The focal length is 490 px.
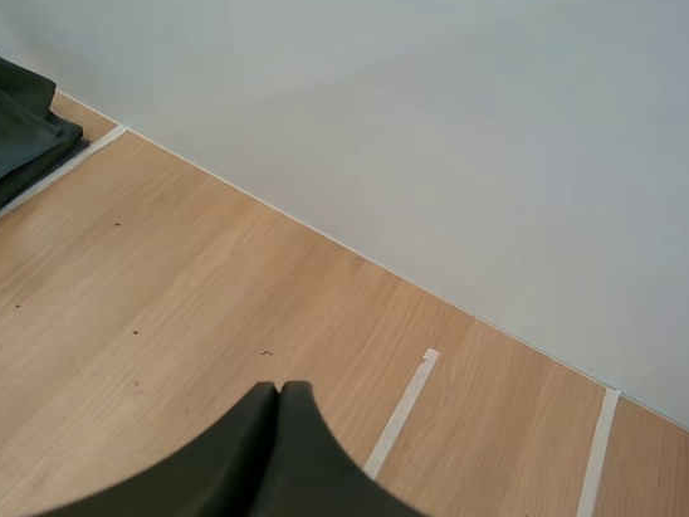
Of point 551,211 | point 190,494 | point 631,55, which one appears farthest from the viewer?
point 551,211

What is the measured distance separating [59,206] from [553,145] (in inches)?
18.71

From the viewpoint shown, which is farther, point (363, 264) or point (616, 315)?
point (363, 264)

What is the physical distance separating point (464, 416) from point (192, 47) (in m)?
0.407

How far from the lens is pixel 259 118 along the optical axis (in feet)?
1.499

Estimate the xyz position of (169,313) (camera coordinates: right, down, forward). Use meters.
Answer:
(-0.163, 0.052, 0.449)

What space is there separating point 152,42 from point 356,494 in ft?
1.625

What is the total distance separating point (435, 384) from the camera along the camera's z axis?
44.0cm

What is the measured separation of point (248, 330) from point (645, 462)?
37.0 centimetres

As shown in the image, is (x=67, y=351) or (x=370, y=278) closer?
(x=67, y=351)

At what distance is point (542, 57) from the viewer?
29.0cm

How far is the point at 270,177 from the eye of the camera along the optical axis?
1.671 ft

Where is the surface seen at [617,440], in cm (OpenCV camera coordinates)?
(24.3, 16.2, 42.7)

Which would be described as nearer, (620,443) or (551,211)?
(551,211)

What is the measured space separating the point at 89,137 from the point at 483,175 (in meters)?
0.460

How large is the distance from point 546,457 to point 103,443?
0.363m

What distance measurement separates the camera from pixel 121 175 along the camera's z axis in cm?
54.4

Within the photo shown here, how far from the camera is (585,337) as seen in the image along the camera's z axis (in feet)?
1.414

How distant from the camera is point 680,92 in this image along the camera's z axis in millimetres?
265

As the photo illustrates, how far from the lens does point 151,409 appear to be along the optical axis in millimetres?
394

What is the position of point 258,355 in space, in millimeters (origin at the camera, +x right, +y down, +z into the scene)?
(-77, 87, 435)

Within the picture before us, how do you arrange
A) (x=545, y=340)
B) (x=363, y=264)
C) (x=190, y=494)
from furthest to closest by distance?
(x=363, y=264) > (x=545, y=340) > (x=190, y=494)

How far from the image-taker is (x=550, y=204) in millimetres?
357
